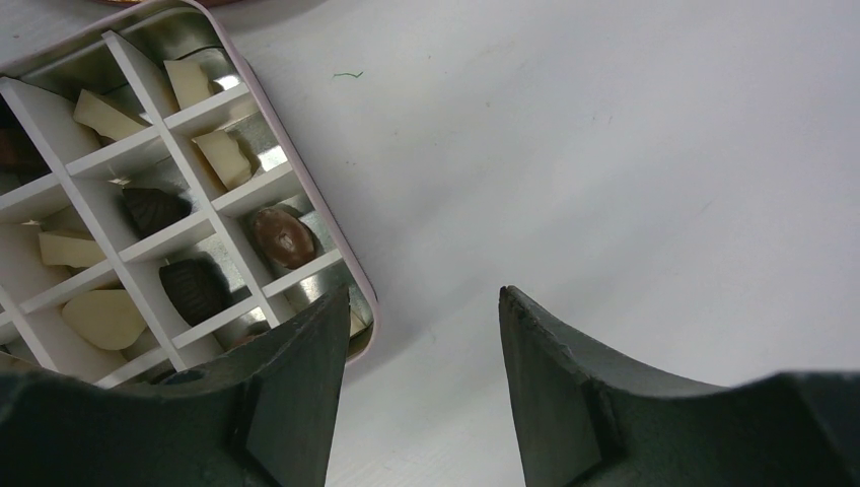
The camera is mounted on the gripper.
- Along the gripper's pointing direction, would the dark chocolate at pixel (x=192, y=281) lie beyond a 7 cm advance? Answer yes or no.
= no
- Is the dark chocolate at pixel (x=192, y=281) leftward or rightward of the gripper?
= left
